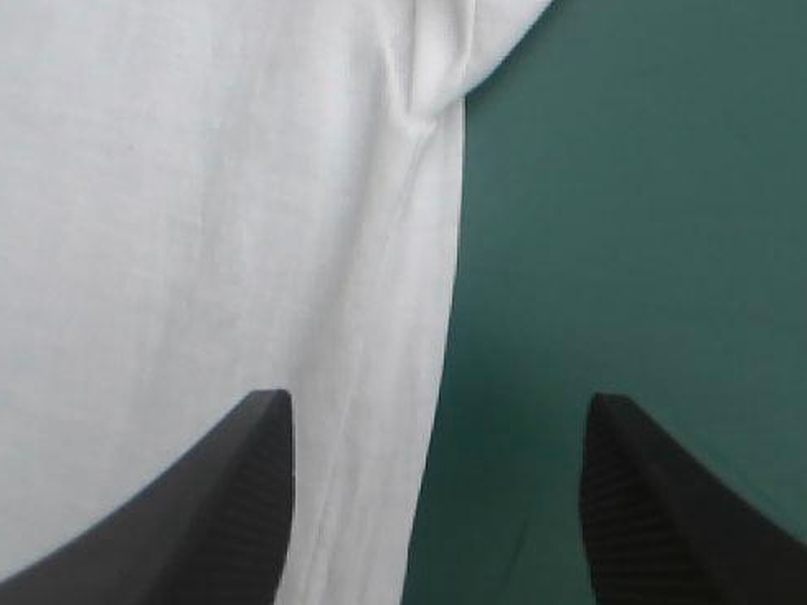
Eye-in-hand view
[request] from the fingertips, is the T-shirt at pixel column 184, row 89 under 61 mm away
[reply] no
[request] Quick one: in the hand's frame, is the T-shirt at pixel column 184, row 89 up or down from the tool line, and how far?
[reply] up by 36 mm
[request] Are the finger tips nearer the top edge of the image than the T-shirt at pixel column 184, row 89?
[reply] no
